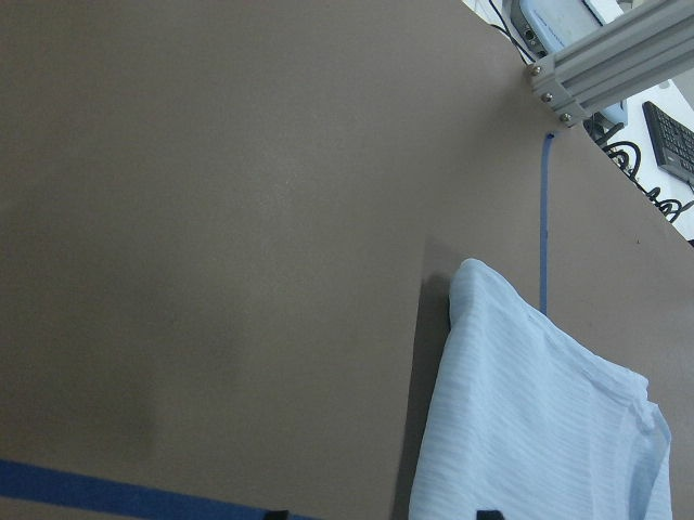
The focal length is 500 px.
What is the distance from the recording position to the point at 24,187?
0.18m

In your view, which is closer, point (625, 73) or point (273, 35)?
point (273, 35)

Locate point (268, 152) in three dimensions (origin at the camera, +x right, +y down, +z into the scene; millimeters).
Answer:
(-39, -55, 251)

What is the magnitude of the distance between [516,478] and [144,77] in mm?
291

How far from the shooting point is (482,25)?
1.422 feet

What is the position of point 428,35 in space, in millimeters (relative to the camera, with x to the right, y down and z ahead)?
(60, -169, 375)

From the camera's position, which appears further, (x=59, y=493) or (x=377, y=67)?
(x=377, y=67)

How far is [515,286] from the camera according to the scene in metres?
0.37

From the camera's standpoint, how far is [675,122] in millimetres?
1128

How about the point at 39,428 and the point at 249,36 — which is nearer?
the point at 39,428

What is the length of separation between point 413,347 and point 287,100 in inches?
5.97

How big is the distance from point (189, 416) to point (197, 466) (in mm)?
19

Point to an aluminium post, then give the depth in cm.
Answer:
[606,65], 41.6 cm

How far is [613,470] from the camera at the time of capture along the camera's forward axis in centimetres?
38.3

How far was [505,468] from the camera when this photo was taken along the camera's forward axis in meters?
0.29

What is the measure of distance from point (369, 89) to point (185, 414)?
0.22 metres

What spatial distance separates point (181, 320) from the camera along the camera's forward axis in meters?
0.20

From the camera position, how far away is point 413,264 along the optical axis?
0.986 ft
